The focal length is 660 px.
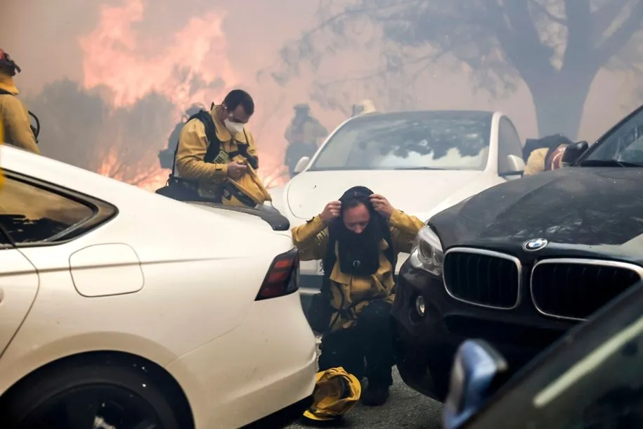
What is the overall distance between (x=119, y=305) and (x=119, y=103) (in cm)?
706

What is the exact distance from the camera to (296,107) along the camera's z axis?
9.36 m

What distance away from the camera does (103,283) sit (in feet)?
6.90

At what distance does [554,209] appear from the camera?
257 centimetres

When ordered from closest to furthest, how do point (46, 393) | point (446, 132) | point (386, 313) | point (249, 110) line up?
1. point (46, 393)
2. point (386, 313)
3. point (249, 110)
4. point (446, 132)

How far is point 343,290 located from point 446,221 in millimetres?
1071

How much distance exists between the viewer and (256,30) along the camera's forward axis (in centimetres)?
905

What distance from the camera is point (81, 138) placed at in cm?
854

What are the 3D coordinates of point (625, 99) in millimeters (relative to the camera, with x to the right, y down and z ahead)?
(4438, -1680, 9609)

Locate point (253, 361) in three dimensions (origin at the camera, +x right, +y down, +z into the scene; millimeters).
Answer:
(-243, 524, 2342)

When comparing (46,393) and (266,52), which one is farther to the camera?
(266,52)

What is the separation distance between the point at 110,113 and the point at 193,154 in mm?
4764

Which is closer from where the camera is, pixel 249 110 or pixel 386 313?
pixel 386 313

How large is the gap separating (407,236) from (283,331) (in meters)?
1.61

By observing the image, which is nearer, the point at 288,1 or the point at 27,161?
the point at 27,161

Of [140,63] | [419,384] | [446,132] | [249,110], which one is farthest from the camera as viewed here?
[140,63]

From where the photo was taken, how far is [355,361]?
3502mm

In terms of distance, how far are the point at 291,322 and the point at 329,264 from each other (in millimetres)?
1412

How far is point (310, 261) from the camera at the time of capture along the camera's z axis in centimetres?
426

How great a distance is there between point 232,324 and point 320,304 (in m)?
1.57

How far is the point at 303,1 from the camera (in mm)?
9078

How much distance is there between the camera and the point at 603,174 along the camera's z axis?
115 inches

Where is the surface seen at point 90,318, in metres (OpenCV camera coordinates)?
(-0.72, 0.32, 2.06)
